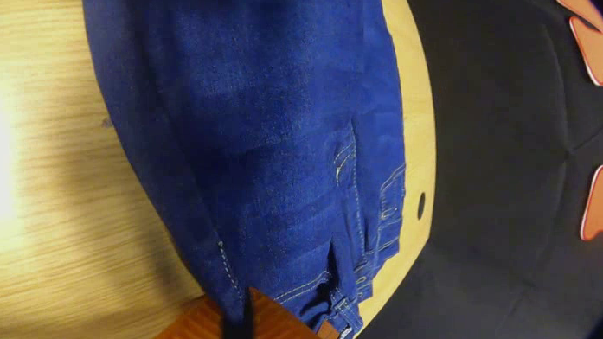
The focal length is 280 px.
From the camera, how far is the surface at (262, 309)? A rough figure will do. Approx. 4 in
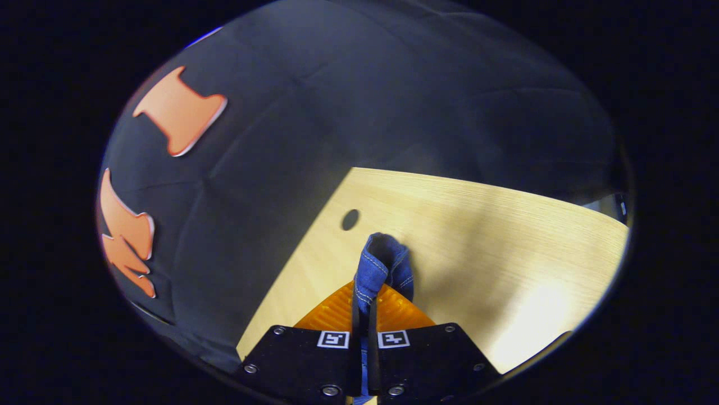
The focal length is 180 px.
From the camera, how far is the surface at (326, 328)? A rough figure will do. Approx. 3 in
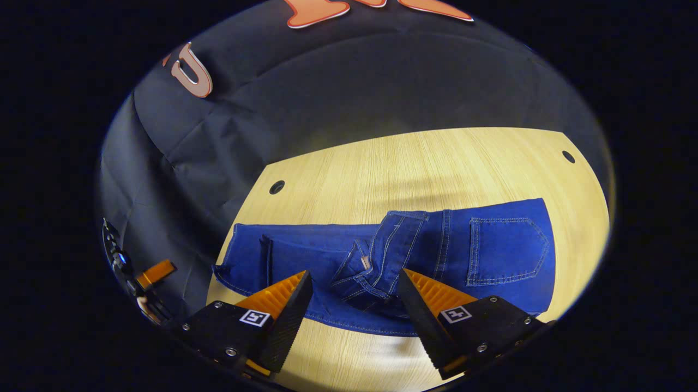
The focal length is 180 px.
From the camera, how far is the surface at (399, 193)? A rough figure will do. Approx. 13 in
